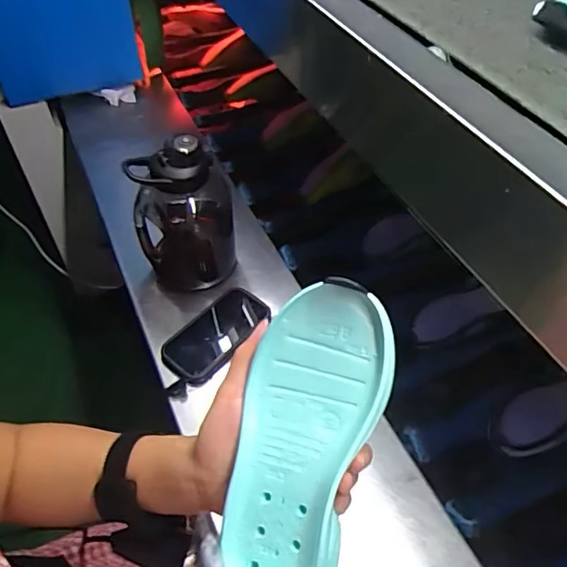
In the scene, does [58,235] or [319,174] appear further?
[58,235]

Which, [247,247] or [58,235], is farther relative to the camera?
[58,235]

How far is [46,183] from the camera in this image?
4.239 feet

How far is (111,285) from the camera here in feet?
4.93

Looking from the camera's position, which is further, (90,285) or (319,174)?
(90,285)

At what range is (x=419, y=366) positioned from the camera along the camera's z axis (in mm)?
780

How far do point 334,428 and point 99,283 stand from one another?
1.31 metres

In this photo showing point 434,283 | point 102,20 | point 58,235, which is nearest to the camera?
point 434,283

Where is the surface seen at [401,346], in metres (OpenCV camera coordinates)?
(0.180, 0.096, 0.806)

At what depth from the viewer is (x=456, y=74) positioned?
387 millimetres

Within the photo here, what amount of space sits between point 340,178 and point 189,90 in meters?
0.62

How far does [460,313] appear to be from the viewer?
804 millimetres

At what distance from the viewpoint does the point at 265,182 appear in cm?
107.4

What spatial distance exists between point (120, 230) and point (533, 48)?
65.6 centimetres

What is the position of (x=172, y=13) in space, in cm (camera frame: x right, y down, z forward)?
(-32.4, -79.0, 154.7)

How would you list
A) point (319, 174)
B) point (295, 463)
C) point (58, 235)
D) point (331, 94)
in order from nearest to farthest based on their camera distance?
point (295, 463)
point (331, 94)
point (319, 174)
point (58, 235)

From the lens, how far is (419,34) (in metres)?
0.44

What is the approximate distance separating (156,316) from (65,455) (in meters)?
0.39

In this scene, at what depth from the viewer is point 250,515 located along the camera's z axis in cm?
32.8

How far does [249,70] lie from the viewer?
4.431ft

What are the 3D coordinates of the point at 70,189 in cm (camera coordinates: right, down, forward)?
(-51.9, -22.9, 128.8)

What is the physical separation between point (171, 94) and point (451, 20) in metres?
0.97

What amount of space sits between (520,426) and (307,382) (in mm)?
468
